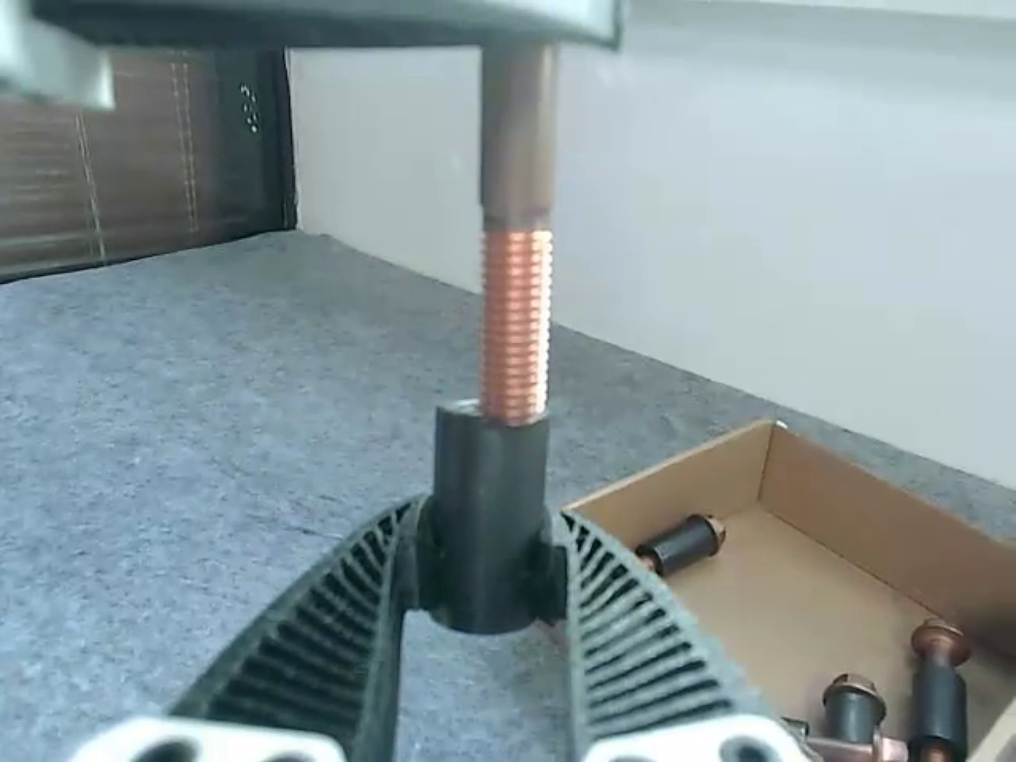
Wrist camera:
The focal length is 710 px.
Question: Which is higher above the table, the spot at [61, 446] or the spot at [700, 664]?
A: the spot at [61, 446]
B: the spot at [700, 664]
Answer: B

